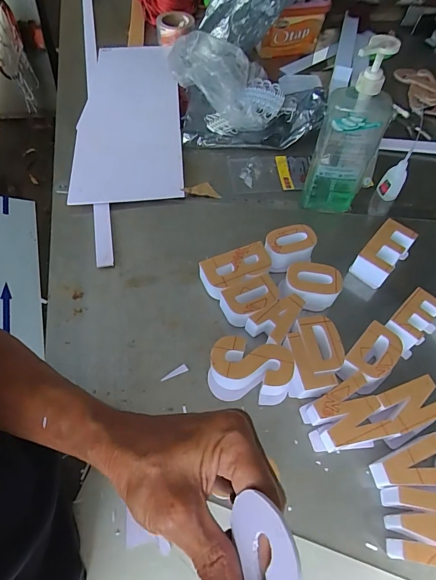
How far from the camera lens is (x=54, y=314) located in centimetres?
56.8

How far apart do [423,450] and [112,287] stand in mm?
492

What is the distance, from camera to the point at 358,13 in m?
1.079

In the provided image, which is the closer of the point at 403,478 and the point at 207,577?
the point at 207,577

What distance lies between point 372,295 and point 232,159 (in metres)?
0.396

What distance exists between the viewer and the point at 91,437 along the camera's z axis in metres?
0.228

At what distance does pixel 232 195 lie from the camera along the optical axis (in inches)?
28.36

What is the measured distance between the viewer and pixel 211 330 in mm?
569

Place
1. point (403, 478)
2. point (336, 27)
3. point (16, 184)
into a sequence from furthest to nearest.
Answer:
point (16, 184) → point (336, 27) → point (403, 478)

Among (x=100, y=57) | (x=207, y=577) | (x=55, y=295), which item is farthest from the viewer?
(x=100, y=57)

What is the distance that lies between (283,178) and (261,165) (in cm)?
5.8

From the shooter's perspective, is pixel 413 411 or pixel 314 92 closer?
pixel 413 411

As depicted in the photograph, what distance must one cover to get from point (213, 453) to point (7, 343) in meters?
0.201

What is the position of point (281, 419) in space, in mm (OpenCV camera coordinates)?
(87, 179, 499)

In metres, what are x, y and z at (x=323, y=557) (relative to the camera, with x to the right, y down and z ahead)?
(0.121, 0.307, 0.416)

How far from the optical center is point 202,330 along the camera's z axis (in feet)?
1.867

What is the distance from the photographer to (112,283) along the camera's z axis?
1.969ft

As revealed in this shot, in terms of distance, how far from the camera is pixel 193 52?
766mm

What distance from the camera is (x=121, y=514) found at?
43.0 centimetres

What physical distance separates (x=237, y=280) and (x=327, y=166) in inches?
9.90

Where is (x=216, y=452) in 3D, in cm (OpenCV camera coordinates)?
(-0.1, 9.2, 20.6)

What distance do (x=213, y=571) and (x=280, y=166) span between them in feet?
2.279

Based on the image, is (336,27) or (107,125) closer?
(107,125)
